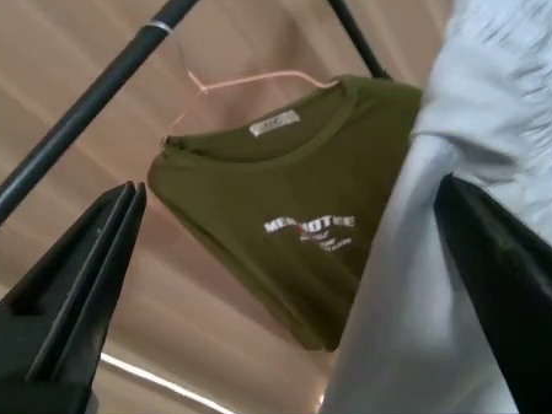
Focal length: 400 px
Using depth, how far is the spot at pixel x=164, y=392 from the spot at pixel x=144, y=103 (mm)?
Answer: 552 mm
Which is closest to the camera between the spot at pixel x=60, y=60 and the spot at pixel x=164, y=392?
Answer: the spot at pixel x=60, y=60
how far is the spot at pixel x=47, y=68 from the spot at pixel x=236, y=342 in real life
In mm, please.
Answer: 632 mm
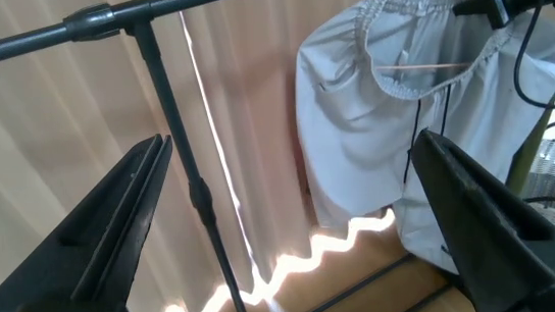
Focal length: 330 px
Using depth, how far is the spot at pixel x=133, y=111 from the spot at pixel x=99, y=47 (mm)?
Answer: 142 mm
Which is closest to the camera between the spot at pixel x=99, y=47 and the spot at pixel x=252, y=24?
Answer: the spot at pixel x=99, y=47
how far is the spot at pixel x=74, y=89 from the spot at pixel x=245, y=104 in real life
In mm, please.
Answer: 362 mm
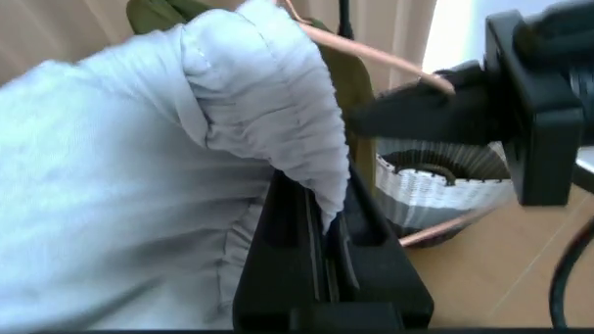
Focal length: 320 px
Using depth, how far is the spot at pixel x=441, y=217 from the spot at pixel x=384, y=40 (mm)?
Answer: 664 mm
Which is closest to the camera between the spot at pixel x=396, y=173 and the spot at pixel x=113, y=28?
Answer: the spot at pixel x=113, y=28
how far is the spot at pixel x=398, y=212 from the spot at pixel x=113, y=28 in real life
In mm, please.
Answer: 832 mm
